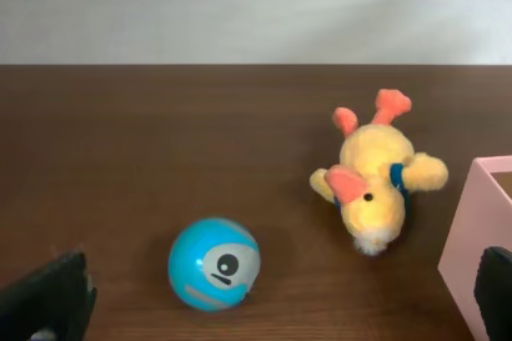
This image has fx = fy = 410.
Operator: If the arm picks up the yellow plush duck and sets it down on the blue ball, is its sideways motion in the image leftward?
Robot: yes
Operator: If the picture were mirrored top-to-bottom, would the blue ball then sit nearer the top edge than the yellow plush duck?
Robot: yes
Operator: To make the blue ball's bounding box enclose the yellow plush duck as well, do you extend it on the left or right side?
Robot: right
